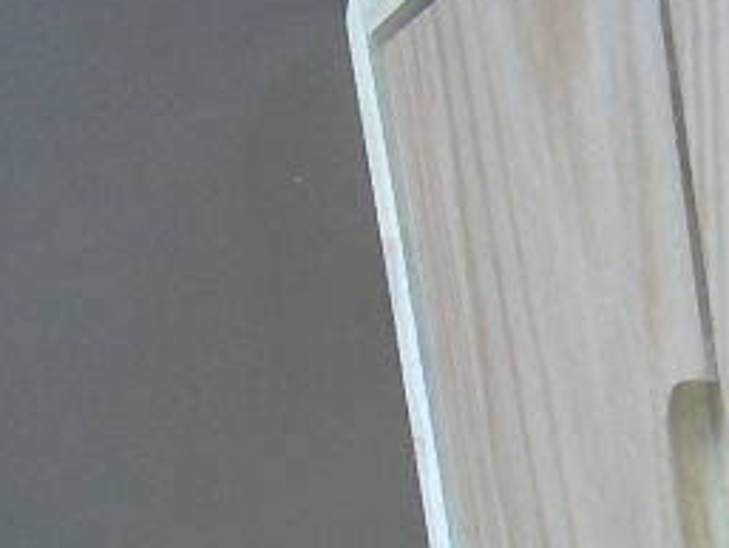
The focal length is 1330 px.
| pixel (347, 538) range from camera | 13.7 inches |
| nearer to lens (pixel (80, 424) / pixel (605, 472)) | pixel (605, 472) |
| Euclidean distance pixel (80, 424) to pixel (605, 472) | 5.6 inches |
